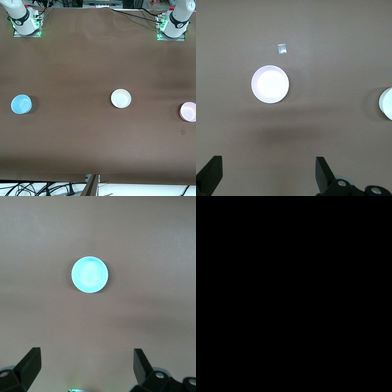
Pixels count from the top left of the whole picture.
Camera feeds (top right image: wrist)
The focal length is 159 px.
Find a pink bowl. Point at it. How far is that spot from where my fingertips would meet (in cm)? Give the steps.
Where the fingertips would meet: pixel (269, 159), depth ≈ 16.4 cm
Pink bowl: pixel (270, 84), depth ≈ 53.9 cm
Ahead = object depth − fingertip depth = 53.9 − 16.4 = 37.5 cm
Right of the fingertips ≈ -2.0 cm
Down from the fingertips ≈ -11.3 cm
Distance = √(ahead² + right² + down²) = √(37.5² + (-2.0)² + (-11.3)²) = 39.2 cm
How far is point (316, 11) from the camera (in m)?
0.50
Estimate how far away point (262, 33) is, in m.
0.52
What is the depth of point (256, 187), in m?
0.61
